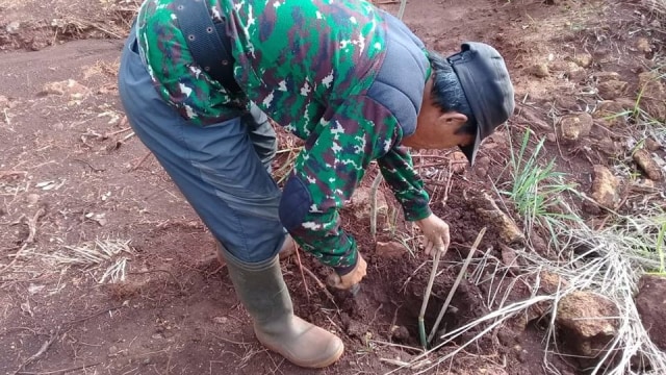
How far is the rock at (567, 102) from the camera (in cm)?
307.6
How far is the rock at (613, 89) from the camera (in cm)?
316.0
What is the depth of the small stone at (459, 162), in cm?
265.8
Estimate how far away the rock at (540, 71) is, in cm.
328.9
